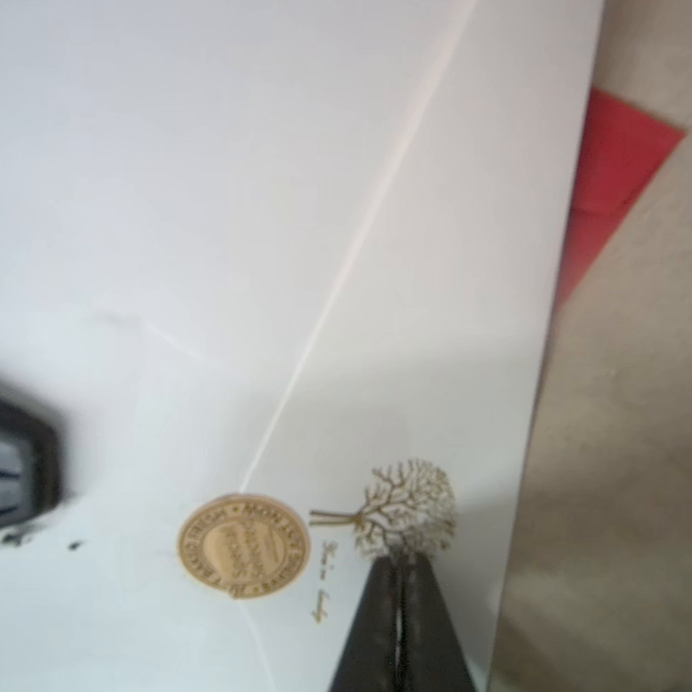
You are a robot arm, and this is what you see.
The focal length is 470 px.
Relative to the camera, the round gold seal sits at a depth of ten centimetres.
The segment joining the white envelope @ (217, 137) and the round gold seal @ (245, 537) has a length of seven centimetres.
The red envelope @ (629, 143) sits eight centimetres from the camera.
